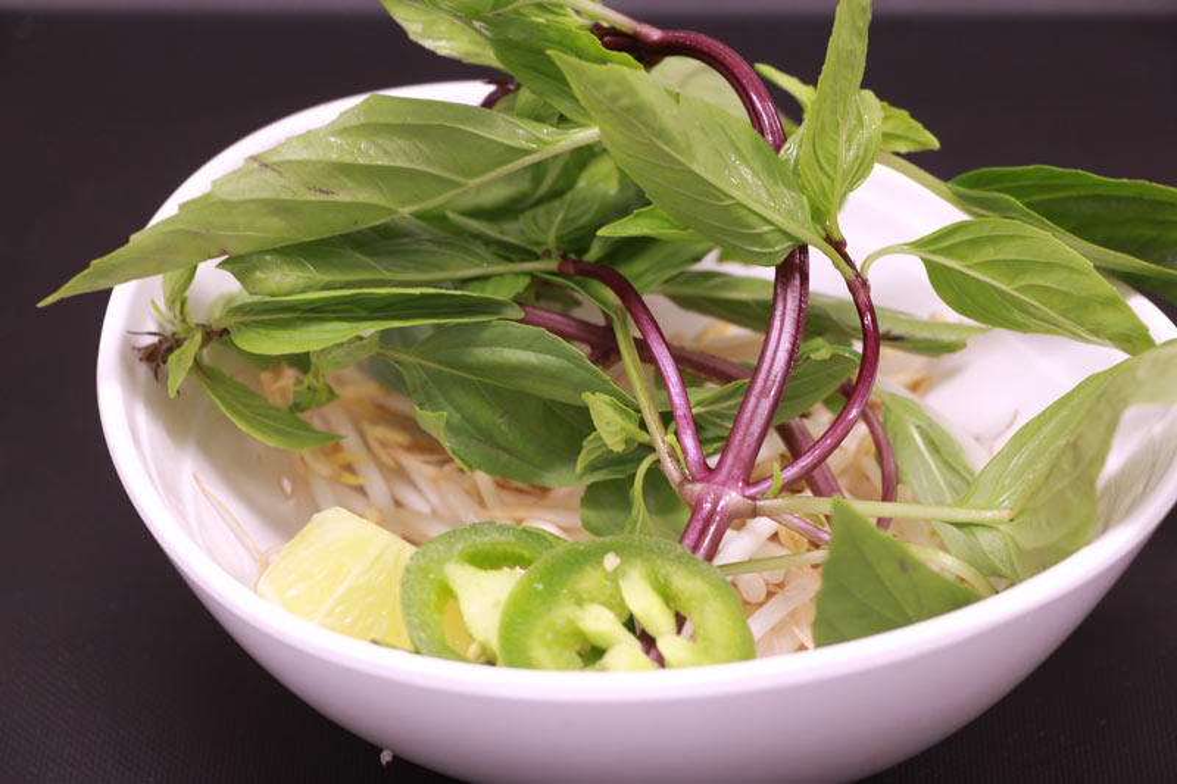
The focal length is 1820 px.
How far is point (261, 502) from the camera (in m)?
0.263
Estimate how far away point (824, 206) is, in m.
0.226
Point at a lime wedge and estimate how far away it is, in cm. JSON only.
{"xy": [343, 577], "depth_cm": 23.0}
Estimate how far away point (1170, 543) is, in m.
0.311
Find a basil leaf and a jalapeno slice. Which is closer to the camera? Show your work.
Basil leaf: at (334, 184), depth ~ 23.4 cm
Jalapeno slice: at (614, 597), depth ~ 20.7 cm
Depths: 20.7 < 23.4
Closer to the camera: jalapeno slice
